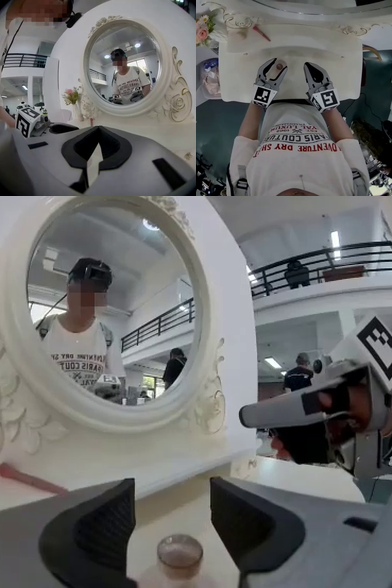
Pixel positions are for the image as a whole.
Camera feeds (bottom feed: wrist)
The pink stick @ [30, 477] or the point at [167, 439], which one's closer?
the pink stick @ [30, 477]
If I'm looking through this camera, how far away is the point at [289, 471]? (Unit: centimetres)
46.2 centimetres
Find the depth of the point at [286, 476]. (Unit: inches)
16.9 inches
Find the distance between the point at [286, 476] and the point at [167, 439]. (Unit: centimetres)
37.8 centimetres
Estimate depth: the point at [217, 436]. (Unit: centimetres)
49.8 centimetres
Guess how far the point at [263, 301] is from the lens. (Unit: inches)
104.3 inches
